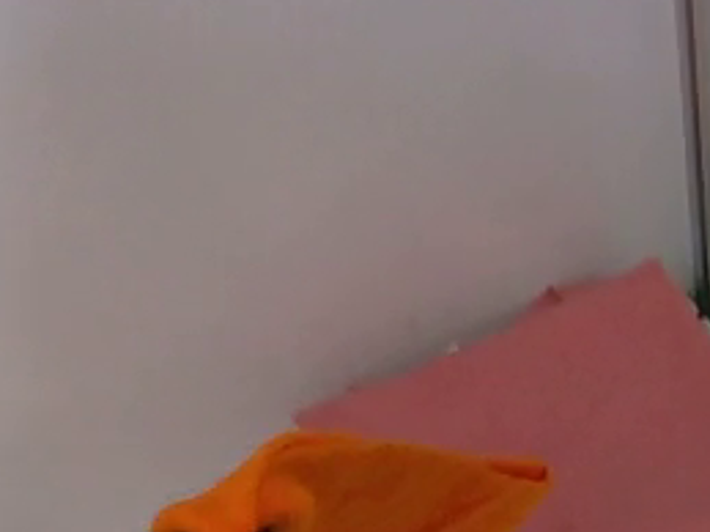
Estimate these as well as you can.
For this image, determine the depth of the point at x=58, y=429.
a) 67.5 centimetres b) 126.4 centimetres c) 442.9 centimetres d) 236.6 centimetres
a) 67.5 centimetres
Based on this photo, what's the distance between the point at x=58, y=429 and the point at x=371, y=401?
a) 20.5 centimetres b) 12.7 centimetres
a) 20.5 centimetres
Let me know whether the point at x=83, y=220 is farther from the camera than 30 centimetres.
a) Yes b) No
a) Yes
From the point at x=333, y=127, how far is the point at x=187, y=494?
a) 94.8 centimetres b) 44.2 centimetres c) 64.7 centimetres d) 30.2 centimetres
d) 30.2 centimetres
